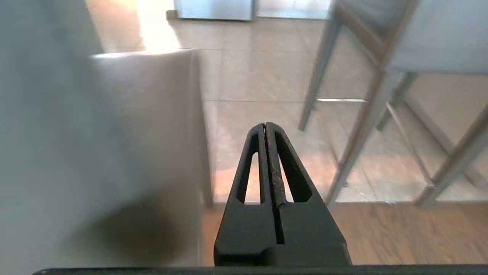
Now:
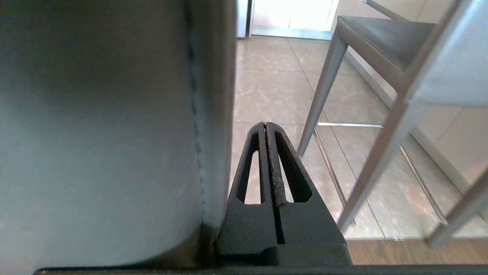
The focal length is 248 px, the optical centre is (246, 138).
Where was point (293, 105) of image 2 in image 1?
[297, 84]
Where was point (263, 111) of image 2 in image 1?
[268, 91]
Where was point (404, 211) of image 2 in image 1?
[398, 179]
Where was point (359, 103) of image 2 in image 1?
[362, 81]
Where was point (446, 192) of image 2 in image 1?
[440, 162]
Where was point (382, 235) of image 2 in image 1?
[376, 199]
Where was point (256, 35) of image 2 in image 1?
[262, 17]
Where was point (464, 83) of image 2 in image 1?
[433, 52]
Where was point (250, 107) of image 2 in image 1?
[256, 87]
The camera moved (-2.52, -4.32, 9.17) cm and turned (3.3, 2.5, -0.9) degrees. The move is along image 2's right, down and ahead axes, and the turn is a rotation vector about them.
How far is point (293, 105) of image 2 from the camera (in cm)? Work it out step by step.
Match in image 1: (297, 84)
Lens distortion: small
With the camera's turn undone = (297, 84) rotated by (-3.3, -2.5, 0.9) degrees = (286, 100)
Parallax in x = 286 − 293 = -7 px, too small to triangulate
Estimated depth ≈ 143.1 cm
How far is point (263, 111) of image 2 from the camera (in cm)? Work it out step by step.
Match in image 1: (268, 91)
Lens distortion: small
With the camera's turn undone = (268, 91) rotated by (-3.3, -2.5, 0.9) degrees = (258, 106)
Parallax in x = 258 − 263 = -5 px, too small to triangulate
Estimated depth ≈ 135.6 cm
